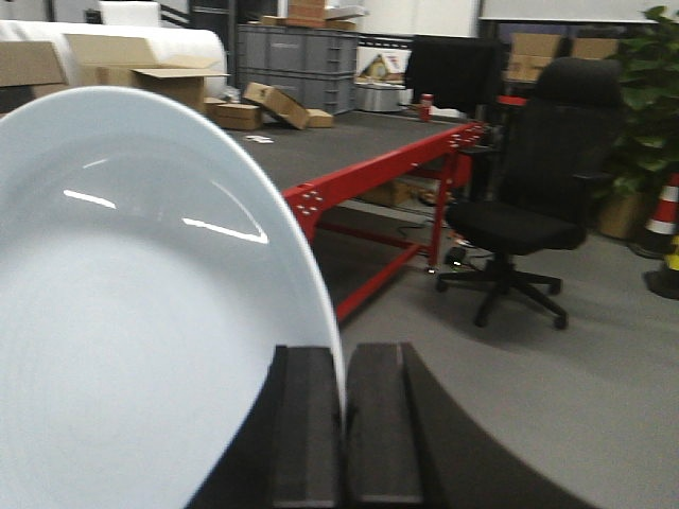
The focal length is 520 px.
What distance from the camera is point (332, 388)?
10.1 centimetres

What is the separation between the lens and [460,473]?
7.2 cm

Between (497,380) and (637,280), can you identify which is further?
(637,280)

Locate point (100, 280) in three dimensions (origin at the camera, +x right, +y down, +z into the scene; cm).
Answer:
(-8.0, 1.4, 17.6)

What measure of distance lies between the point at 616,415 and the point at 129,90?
2.00 meters

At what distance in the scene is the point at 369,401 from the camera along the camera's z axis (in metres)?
0.10

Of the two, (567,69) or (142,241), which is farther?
(567,69)

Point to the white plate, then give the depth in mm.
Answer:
(139,319), 171 mm

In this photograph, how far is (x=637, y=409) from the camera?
181.0 centimetres

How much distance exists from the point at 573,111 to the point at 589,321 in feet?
3.05

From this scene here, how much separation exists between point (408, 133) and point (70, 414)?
2.38 metres

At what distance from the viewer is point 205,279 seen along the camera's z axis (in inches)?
6.51

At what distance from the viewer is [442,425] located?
8.5 centimetres

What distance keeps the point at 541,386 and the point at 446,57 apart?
5.458 ft

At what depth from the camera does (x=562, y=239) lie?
7.216 ft

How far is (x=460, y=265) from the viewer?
2837 millimetres

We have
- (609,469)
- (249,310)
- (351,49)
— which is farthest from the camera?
(351,49)

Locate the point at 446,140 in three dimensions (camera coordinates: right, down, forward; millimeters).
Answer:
(495, -454, 2476)
